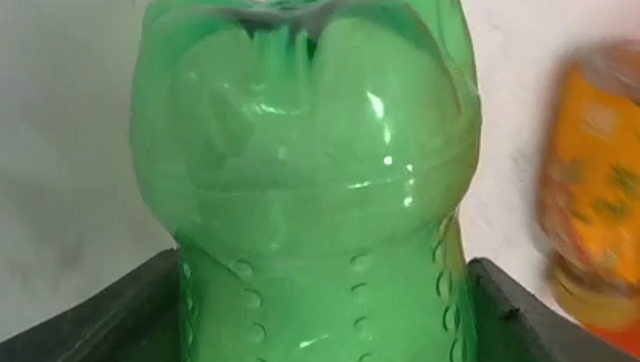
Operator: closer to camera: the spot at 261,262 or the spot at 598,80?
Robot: spot at 261,262
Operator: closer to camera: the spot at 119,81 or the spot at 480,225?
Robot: spot at 119,81
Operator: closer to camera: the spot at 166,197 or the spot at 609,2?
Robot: spot at 166,197
